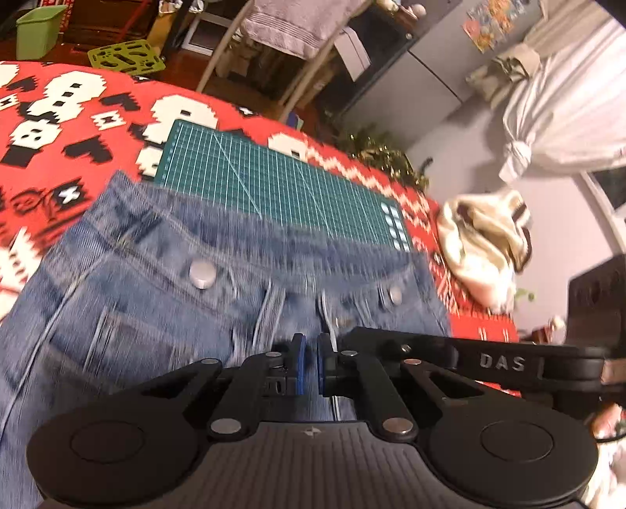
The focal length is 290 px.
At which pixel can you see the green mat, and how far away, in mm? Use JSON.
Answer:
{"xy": [274, 184], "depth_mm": 257}

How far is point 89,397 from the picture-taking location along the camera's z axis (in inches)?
3.98

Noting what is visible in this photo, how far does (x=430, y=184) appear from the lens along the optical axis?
1.543 meters

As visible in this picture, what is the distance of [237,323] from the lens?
0.545 ft

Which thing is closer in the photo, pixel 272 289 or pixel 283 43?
pixel 272 289

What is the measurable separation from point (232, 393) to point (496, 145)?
5.350 feet

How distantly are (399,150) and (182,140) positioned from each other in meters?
1.648

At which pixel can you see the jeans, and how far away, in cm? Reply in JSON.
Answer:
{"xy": [164, 313], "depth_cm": 14.3}

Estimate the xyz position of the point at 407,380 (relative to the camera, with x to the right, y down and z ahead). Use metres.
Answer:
(0.030, 0.034, 0.084)

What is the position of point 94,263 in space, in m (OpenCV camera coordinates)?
(-0.121, -0.005, 0.128)

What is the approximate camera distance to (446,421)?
2.24 inches

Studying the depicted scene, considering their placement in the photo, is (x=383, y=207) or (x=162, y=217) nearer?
(x=162, y=217)

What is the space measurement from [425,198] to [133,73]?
1118mm

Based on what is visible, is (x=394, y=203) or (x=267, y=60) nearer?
(x=394, y=203)

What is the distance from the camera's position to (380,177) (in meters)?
0.393

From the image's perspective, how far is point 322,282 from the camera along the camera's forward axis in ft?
0.728

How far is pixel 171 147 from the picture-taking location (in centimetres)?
20.6

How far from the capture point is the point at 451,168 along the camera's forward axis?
1431 mm

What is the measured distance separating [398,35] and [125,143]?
1.387 metres

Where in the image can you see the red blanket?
(59, 117)
